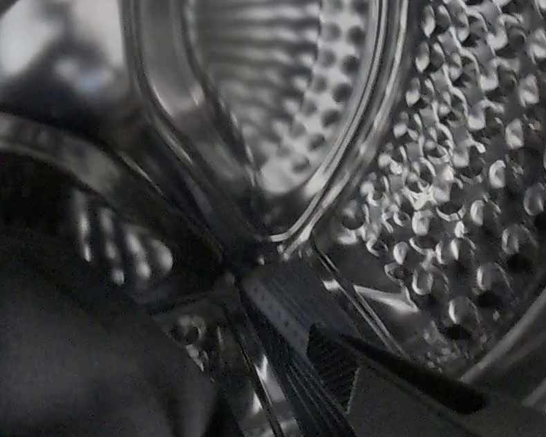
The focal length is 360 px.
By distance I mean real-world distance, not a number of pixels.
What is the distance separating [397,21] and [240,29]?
139 millimetres

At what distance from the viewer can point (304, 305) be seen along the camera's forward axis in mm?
282

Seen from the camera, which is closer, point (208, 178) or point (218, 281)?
point (208, 178)

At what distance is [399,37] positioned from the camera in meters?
0.28

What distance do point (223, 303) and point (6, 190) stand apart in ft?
0.70

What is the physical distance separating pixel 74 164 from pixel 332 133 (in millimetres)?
215

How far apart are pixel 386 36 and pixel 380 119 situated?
0.226ft

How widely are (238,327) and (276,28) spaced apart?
0.24m

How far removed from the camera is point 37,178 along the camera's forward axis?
0.644ft

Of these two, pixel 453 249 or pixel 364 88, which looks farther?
pixel 364 88

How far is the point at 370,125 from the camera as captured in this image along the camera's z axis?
315mm

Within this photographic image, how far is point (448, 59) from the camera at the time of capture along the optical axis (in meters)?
0.26

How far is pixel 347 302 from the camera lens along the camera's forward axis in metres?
0.29

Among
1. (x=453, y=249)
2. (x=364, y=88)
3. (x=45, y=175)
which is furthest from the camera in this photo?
(x=364, y=88)

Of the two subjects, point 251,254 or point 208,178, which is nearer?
point 208,178

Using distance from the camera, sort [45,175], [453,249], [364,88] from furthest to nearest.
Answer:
[364,88]
[453,249]
[45,175]

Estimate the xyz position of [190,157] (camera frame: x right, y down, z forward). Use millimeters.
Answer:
(-53, -40, 232)

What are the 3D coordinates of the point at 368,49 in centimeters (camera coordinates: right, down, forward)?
(8.5, -13.3, 28.6)

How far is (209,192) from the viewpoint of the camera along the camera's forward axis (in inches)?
10.48

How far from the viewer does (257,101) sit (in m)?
0.25

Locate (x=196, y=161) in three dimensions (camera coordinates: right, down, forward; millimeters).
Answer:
(-50, -38, 238)

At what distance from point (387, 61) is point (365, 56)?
0.062 ft

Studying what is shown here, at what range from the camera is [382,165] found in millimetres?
312
